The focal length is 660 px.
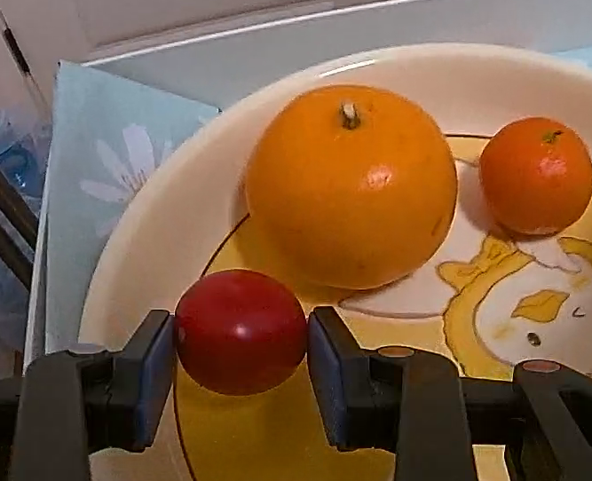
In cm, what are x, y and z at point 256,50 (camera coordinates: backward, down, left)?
(-23.4, -6.9, 1.4)

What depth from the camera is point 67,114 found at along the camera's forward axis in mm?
204

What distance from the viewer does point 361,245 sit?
0.17 m

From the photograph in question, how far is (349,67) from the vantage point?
21.7 cm

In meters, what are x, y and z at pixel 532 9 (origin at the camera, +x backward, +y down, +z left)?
(-0.238, -0.089, -0.095)

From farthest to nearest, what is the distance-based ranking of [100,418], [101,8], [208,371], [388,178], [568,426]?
[101,8], [388,178], [208,371], [100,418], [568,426]

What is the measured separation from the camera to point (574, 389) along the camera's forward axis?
0.09 metres

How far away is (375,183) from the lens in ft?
0.56

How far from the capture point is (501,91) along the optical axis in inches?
8.56

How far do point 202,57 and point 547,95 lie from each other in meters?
0.12

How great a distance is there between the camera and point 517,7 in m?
0.24

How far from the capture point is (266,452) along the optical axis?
0.571 feet

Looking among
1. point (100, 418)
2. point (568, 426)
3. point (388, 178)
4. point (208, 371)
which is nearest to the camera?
point (568, 426)

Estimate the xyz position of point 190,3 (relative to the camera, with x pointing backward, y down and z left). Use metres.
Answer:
(-1.176, -0.442, 0.195)

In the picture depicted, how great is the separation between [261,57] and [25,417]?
0.18m

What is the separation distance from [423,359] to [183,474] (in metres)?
0.09

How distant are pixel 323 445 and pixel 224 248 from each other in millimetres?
71

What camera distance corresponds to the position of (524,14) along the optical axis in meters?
0.24

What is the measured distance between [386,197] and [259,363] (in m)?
0.06

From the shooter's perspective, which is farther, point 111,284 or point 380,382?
point 111,284

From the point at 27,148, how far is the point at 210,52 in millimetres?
577

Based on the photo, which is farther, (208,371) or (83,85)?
(83,85)

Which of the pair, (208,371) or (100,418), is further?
(208,371)
